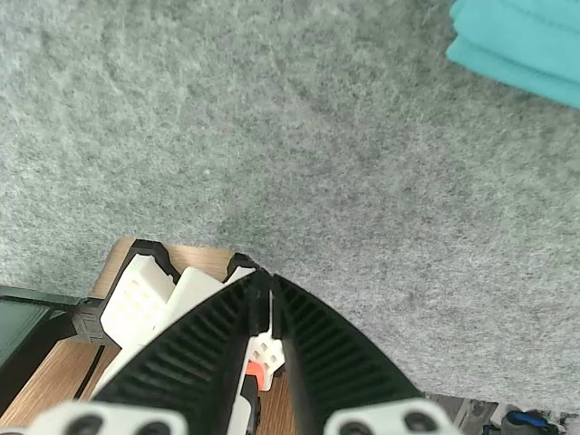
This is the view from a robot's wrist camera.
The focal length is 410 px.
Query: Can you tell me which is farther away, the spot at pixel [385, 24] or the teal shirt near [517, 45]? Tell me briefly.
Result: The spot at pixel [385, 24].
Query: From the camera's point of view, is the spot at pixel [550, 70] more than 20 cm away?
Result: No
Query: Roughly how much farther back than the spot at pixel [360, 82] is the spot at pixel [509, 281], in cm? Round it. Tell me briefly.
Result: 4 cm more distance.
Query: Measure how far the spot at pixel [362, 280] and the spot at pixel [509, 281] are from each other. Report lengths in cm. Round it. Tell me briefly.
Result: About 7 cm.
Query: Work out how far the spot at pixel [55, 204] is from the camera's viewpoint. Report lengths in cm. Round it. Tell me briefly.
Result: Approximately 21 cm.
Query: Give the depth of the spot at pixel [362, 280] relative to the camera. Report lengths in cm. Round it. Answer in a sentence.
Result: The depth is 21 cm.
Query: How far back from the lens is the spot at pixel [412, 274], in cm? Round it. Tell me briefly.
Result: Somewhere near 20 cm.
